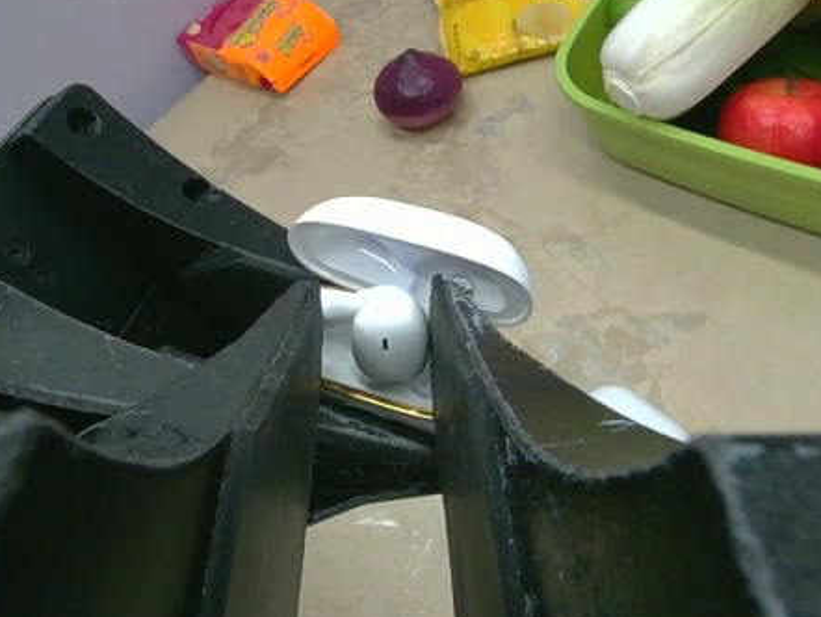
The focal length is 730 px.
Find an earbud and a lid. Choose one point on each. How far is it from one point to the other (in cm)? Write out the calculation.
Earbud: at (390, 331), depth ~ 14.4 cm
Lid: at (357, 242), depth ~ 15.0 cm
Gap across the image ~ 1.8 cm
Depth gap = 15.0 - 14.4 = 0.6 cm
Total distance = sqrt(gap across the image**2 + depth gap**2) = sqrt(1.8**2 + 0.6**2) = 1.9 cm
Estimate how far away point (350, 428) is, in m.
0.144
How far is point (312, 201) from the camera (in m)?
0.627
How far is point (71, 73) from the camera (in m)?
0.744
